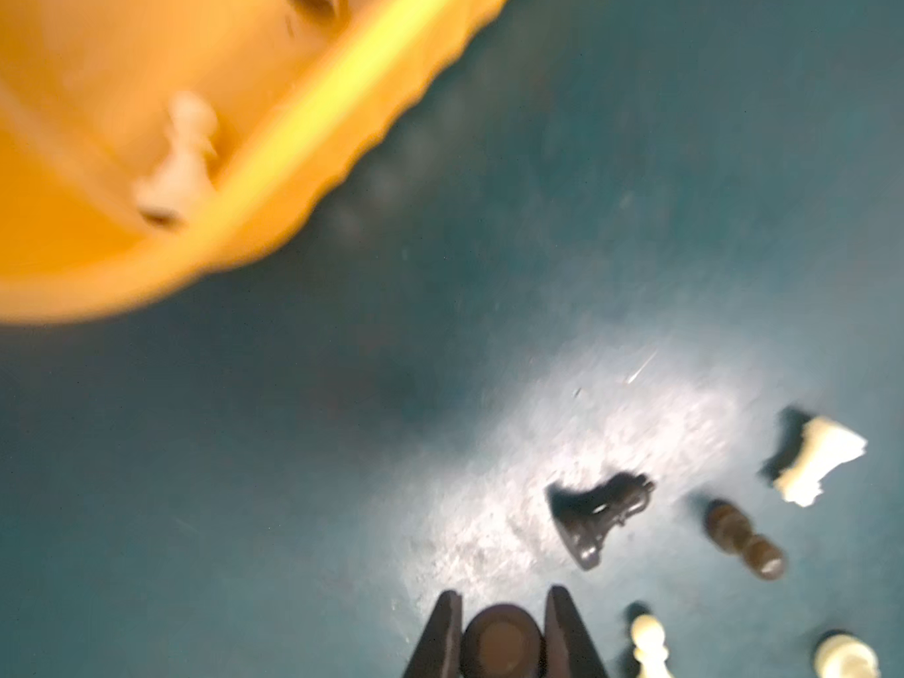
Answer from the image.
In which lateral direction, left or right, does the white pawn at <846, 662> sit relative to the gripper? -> Right.
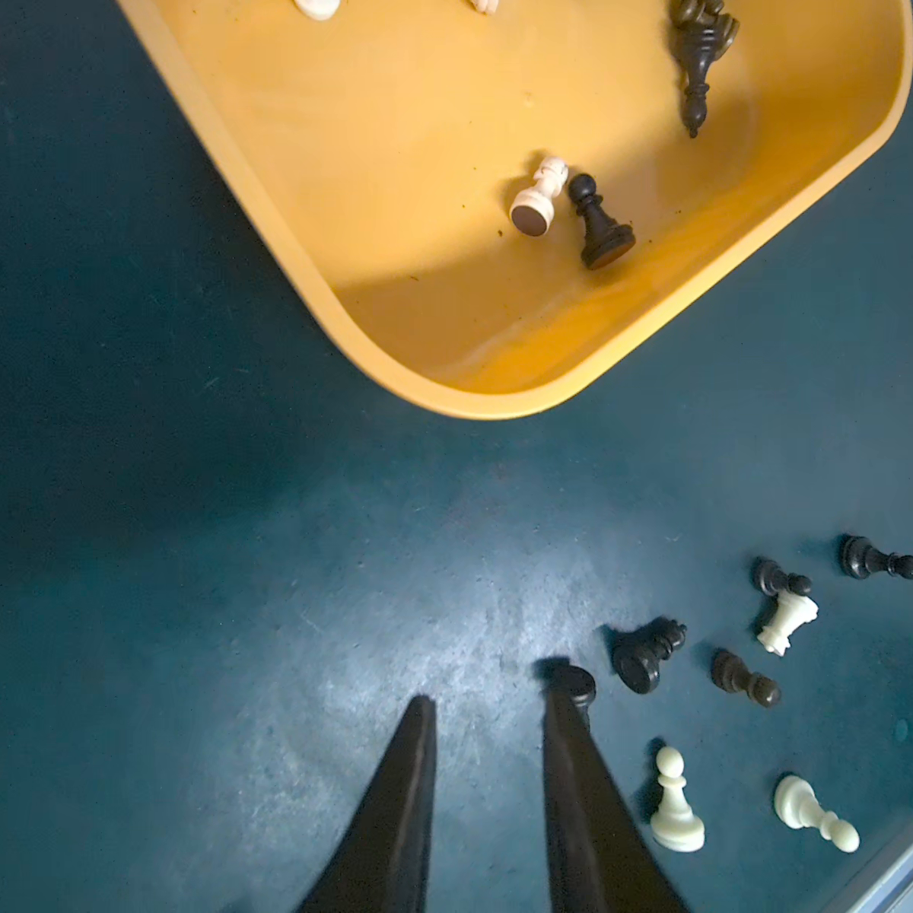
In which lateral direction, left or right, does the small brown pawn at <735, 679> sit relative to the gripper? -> Right.
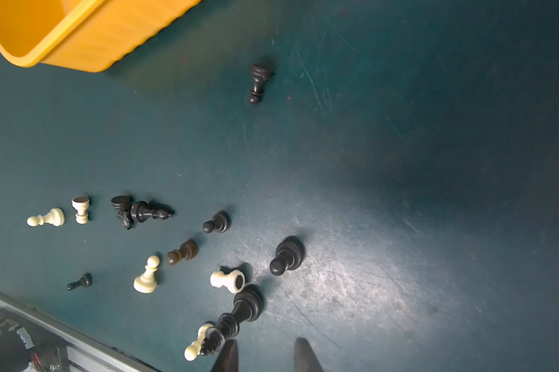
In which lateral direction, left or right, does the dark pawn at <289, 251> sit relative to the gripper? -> Right.
